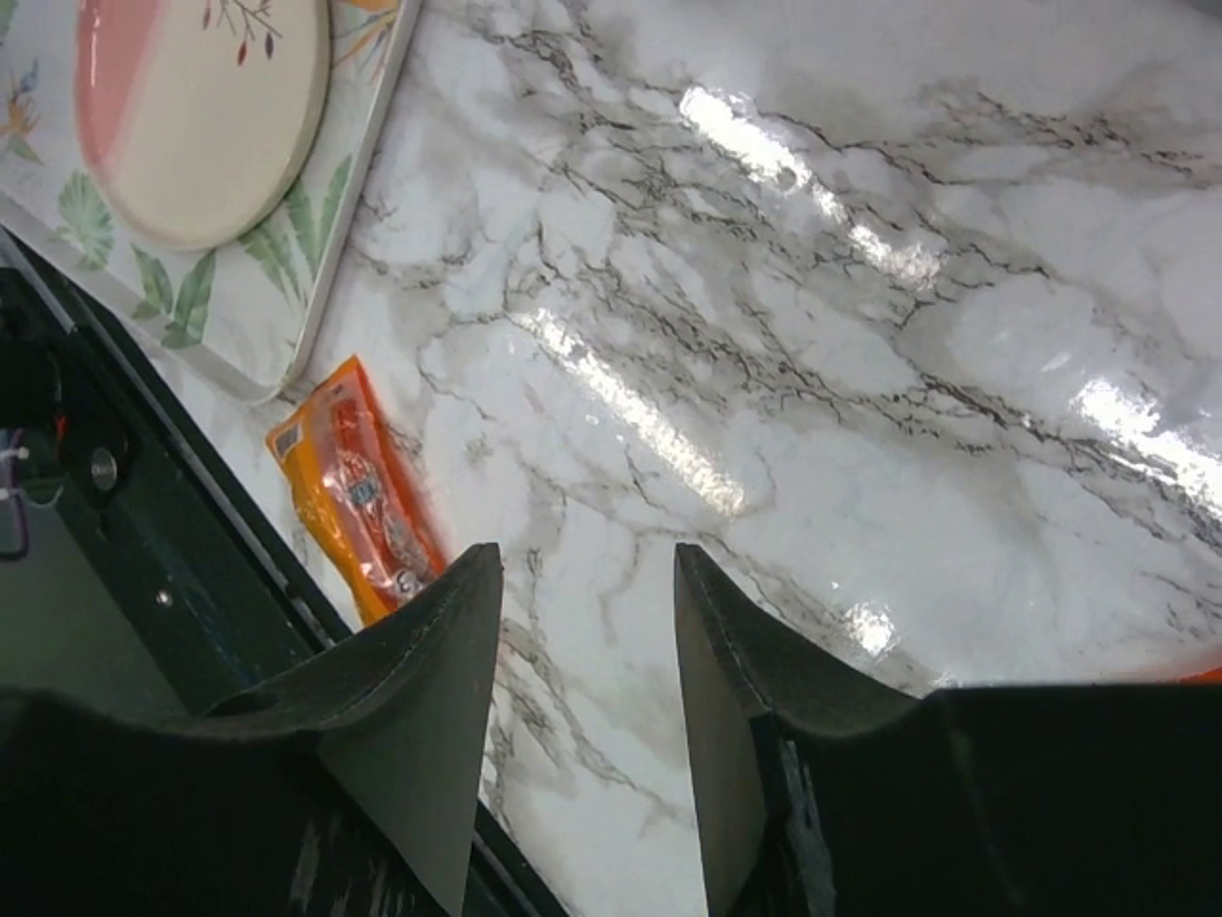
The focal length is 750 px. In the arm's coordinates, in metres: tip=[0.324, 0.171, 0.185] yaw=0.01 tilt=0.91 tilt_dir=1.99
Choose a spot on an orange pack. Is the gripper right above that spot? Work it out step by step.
Orange pack: at (354, 495)
Spot straight below the gripper: (794, 488)
Error right in the picture ≈ -0.217 m
Error up in the picture ≈ -0.009 m
Picture right, in the arm's axes = (cos(yaw), sin(yaw)) = (cos(0.01), sin(0.01)) = (1.000, 0.010)
Picture up, in the arm's axes = (-sin(yaw), cos(yaw)) = (-0.010, 1.000)
Move = error right · picture right + error up · picture up = -0.217 · (1.000, 0.010) + (-0.009) · (-0.010, 1.000) = (-0.217, -0.011) m
New position = tip + move = (0.324, 0.171) + (-0.217, -0.011) = (0.107, 0.160) m
Length of the move = √((-0.217)² + (-0.011)²) = 0.217 m
Lined up (within 0.02 m)? 0.217 ≥ 0.02, so no
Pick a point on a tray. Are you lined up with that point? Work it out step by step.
Tray: at (235, 306)
Spot straight below the gripper: (794, 488)
Error right in the picture ≈ -0.328 m
Error up in the picture ≈ 0.097 m
Picture right, in the arm's axes = (cos(yaw), sin(yaw)) = (cos(0.01), sin(0.01)) = (1.000, 0.010)
Picture up, in the arm's axes = (-sin(yaw), cos(yaw)) = (-0.010, 1.000)
Move = error right · picture right + error up · picture up = -0.328 · (1.000, 0.010) + 0.097 · (-0.010, 1.000) = (-0.329, 0.094) m
New position = tip + move = (0.324, 0.171) + (-0.329, 0.094) = (-0.005, 0.265) m
Length of the move = √((-0.329)² + 0.094²) = 0.342 m
Lined up (within 0.02 m)? 0.342 ≥ 0.02, so no
